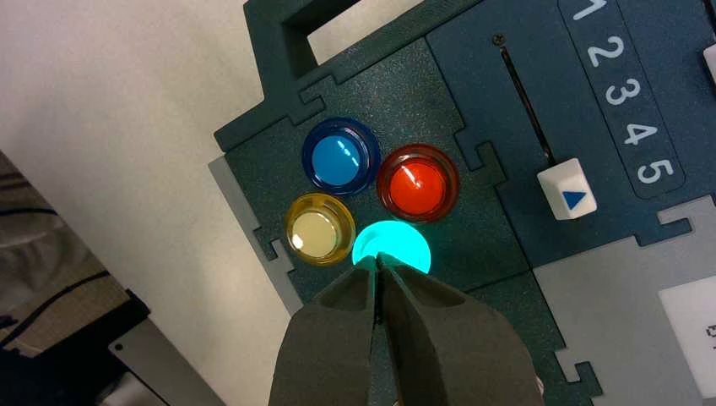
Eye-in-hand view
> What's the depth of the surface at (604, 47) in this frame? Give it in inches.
roughly 4.7 in
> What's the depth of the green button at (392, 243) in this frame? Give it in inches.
roughly 5.8 in
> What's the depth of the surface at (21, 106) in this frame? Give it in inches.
roughly 11.7 in
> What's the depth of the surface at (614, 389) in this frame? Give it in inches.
roughly 5.7 in
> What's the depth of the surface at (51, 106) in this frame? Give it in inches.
roughly 11.4 in
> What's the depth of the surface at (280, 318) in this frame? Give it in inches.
roughly 11.1 in
